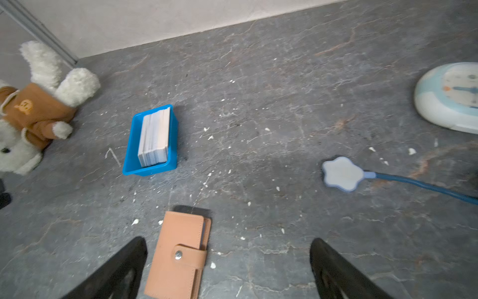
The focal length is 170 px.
Physically, the strap at pixel (x=193, y=257) is about 5.0 cm in length.
Seen from the camera, of the blue tray at pixel (x=132, y=167) and the tan cover at pixel (x=175, y=275) the further one is the blue tray.
Measured in 3D, the distance from the blue tray at pixel (x=132, y=167) to the strap at pixel (x=193, y=257) is 19.1 cm.
